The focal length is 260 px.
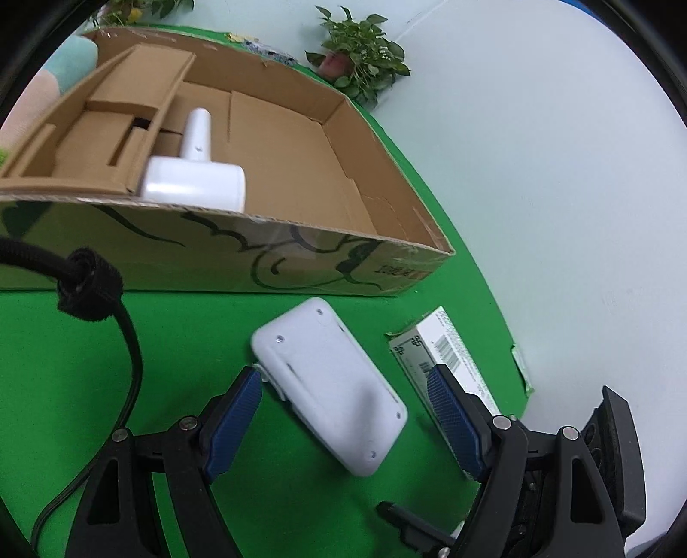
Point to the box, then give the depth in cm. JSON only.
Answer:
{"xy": [301, 262], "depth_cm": 13.9}

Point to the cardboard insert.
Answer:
(107,125)

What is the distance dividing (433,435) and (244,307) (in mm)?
180

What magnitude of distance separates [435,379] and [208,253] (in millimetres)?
110

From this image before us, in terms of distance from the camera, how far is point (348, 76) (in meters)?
0.669

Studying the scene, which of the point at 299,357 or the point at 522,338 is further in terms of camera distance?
the point at 522,338

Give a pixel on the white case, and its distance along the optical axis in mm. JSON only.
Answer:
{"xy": [329, 386], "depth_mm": 132}

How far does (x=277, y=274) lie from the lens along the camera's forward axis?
14.3cm

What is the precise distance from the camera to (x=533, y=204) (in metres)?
0.454

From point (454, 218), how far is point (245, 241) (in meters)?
0.618

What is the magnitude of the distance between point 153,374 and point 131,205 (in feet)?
0.254

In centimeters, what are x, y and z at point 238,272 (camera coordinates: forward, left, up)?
(12.7, 5.3, 1.3)

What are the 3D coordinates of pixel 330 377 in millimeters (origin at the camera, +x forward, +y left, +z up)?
(135, 7, -43)

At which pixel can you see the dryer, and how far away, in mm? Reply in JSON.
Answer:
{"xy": [194, 180], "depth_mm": 97}

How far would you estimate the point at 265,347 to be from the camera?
4.80 inches

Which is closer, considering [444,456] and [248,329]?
[248,329]

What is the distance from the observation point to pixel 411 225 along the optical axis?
0.799ft

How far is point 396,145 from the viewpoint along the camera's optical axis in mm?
718

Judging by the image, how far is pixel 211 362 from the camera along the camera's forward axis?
12.0cm

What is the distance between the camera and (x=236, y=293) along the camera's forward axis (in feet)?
0.489

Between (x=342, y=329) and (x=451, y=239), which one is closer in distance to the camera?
(x=342, y=329)
